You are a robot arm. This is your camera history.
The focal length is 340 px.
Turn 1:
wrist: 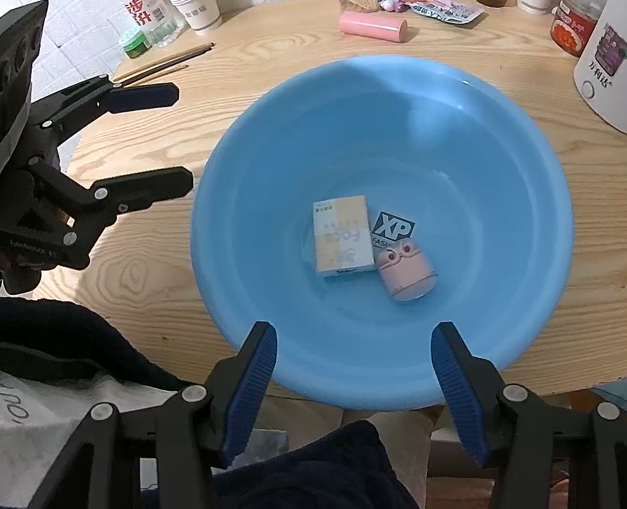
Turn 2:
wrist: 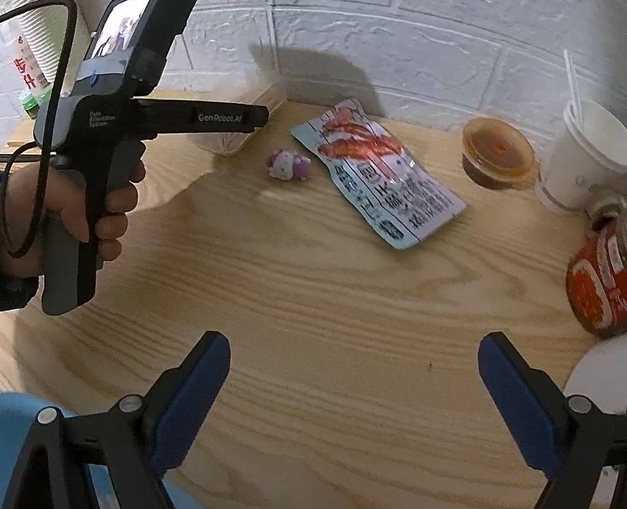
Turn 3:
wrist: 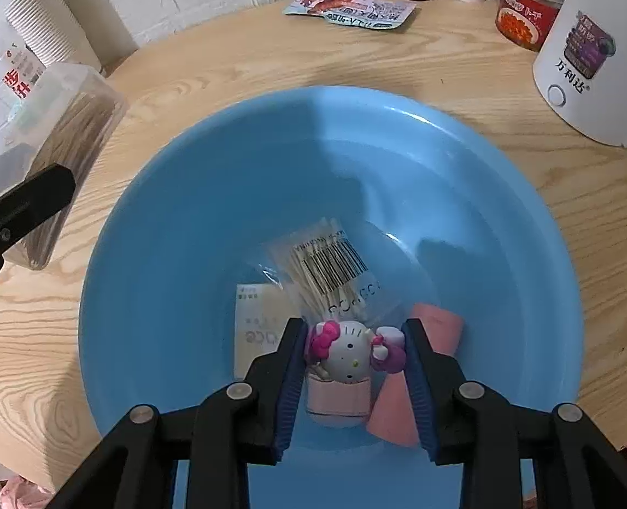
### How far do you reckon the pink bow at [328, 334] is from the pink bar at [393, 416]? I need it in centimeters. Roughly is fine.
11 cm.

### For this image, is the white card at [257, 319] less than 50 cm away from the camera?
Yes.

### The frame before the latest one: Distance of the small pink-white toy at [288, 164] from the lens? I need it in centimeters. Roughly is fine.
26 cm.

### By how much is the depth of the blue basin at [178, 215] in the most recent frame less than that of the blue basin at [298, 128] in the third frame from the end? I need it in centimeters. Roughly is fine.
5 cm.

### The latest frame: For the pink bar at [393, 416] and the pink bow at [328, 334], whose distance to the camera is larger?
The pink bar.

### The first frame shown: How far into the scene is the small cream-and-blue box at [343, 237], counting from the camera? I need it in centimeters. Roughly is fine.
26 cm.

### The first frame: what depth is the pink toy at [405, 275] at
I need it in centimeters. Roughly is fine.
24 cm.

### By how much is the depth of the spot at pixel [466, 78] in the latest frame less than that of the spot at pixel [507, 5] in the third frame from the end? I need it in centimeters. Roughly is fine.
8 cm.

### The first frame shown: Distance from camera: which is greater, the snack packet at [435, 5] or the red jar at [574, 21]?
The snack packet.

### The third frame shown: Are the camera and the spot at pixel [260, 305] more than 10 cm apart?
Yes.

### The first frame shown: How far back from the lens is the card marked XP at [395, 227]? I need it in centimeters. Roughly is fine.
28 cm.

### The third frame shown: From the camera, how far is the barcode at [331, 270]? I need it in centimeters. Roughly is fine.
22 cm.

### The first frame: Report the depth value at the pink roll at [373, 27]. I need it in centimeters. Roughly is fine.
35 cm.

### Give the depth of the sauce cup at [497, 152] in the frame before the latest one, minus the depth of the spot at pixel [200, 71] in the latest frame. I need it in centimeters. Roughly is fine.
-9 cm.

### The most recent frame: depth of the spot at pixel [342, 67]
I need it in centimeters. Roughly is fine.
30 cm.

